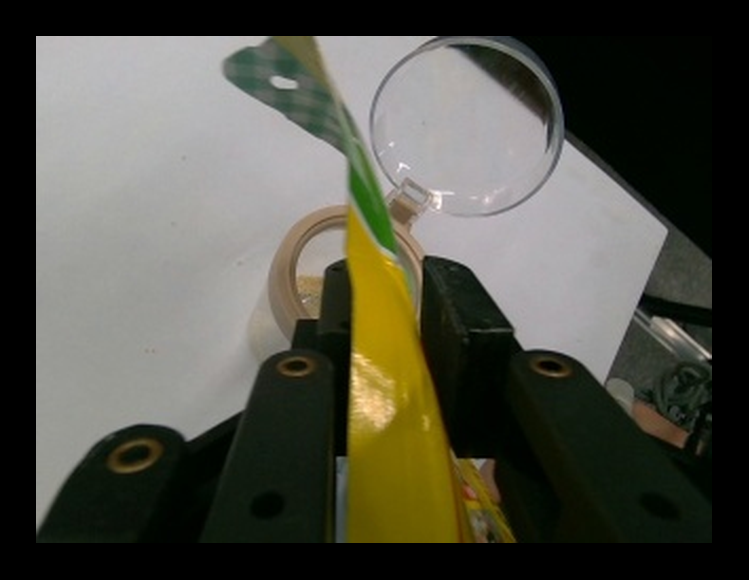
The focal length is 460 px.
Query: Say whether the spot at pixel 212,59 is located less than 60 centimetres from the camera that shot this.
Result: Yep
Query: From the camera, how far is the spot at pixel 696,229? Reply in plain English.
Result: Estimated at 126.3 centimetres.
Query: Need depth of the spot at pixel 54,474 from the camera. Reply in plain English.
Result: 21.7 centimetres, roughly.
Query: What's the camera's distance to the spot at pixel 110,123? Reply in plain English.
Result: 29.2 centimetres or so.
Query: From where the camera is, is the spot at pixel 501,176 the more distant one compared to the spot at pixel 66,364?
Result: Nope
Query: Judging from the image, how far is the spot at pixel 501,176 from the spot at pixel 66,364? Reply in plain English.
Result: About 23.9 centimetres.
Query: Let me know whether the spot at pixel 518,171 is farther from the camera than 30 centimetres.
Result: Nope
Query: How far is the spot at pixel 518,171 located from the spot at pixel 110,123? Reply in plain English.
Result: Around 26.0 centimetres, point to point.
